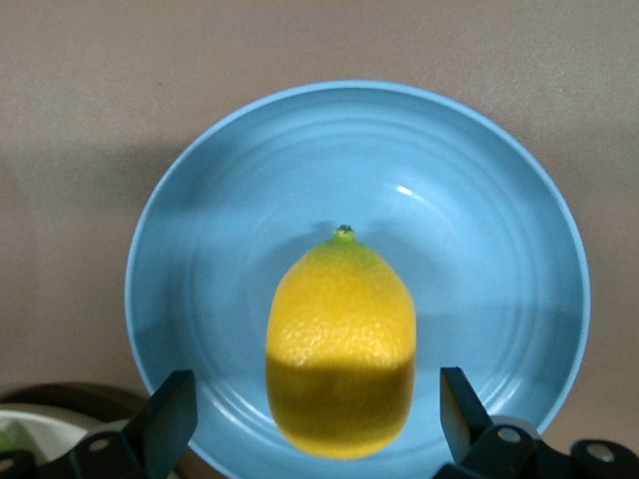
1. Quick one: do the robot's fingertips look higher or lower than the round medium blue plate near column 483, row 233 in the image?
The robot's fingertips are lower in the image.
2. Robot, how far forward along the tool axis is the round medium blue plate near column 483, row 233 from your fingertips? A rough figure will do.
About 28 millimeters along the axis.
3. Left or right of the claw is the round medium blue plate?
Looks like right.
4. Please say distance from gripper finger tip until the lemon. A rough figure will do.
approx 29 millimeters
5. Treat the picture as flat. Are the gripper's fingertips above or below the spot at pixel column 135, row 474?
In the picture, the gripper's fingertips are above the spot at pixel column 135, row 474.
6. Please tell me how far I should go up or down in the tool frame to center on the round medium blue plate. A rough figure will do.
Offset is 52 millimeters up.
